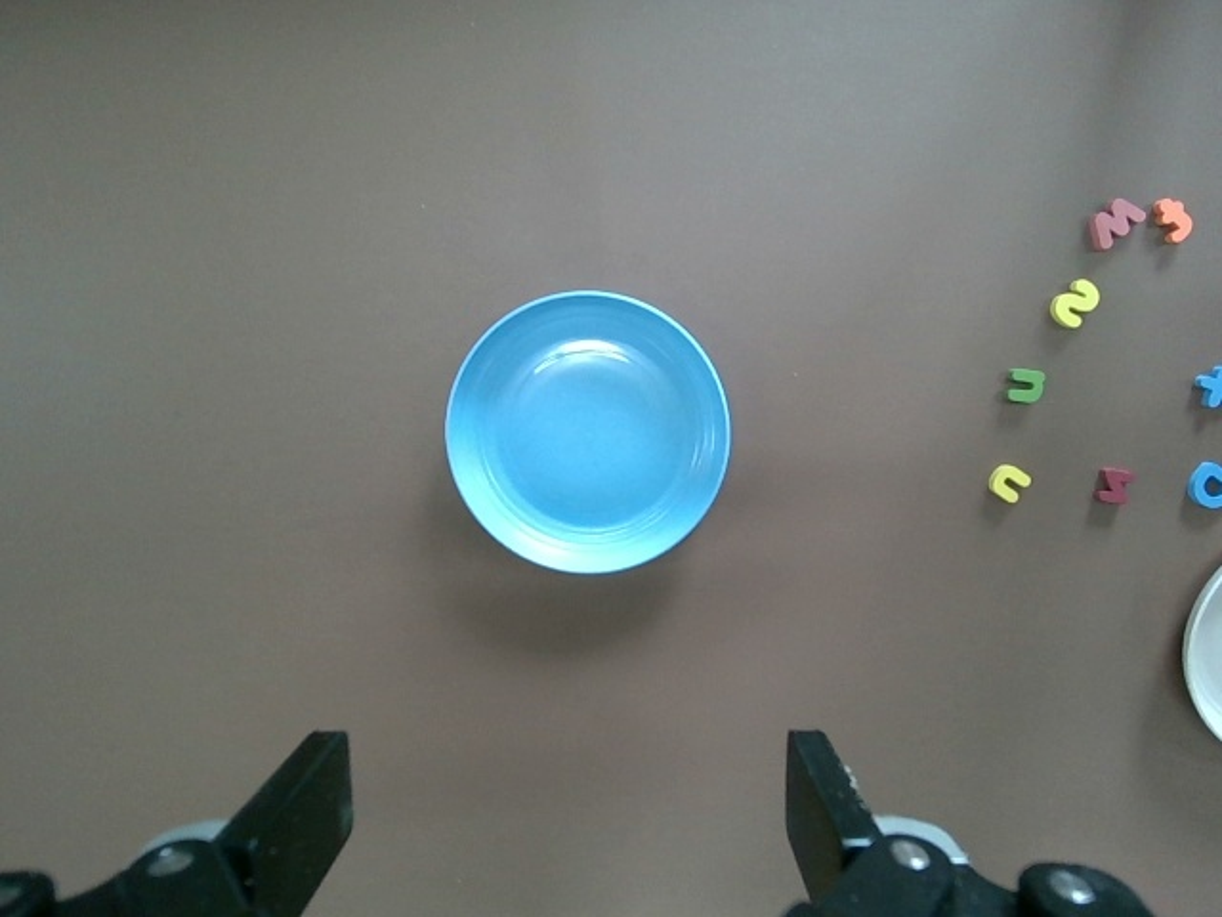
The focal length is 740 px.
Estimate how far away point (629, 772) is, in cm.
58.3
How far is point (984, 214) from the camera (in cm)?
51.3
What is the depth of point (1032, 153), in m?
0.507
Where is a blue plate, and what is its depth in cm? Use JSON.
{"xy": [587, 419], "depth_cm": 53.1}
